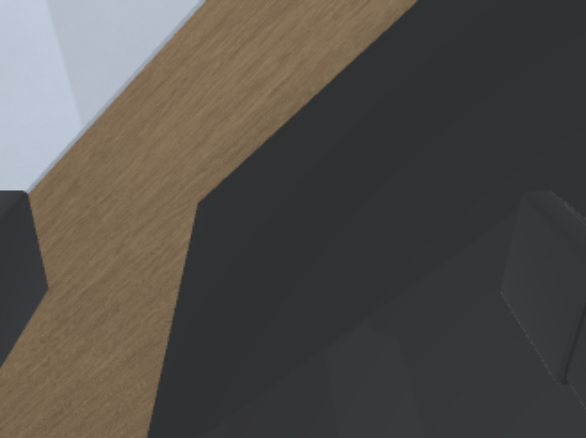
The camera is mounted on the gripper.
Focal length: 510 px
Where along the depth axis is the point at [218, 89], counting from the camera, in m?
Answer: Approx. 1.022 m.
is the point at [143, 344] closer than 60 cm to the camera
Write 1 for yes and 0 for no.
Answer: 0
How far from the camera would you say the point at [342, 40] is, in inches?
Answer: Approx. 38.7 in.
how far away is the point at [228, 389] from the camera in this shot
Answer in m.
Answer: Approx. 0.613 m.
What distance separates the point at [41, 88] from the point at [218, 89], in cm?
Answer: Approx. 82.3 cm.
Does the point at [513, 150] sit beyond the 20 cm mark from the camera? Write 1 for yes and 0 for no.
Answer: 1
